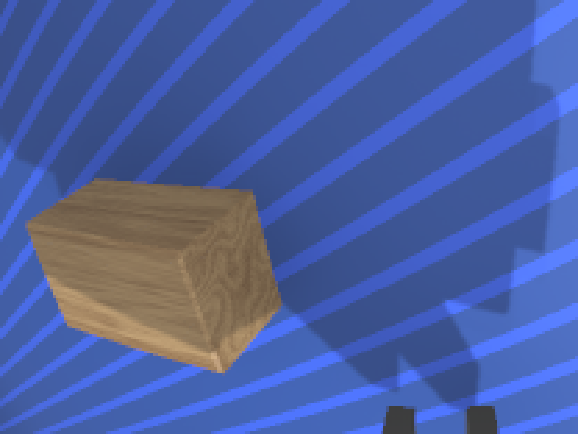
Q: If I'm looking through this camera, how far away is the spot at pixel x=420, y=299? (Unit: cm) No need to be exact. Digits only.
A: 12
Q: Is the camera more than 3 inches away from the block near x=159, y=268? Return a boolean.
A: true
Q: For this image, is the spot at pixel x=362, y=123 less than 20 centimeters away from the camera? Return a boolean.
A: true
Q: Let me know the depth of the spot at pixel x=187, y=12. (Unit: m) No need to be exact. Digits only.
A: 0.12
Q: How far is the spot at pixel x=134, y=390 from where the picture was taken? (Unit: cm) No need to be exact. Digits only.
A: 20
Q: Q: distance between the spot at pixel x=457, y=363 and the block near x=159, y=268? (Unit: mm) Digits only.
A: 64
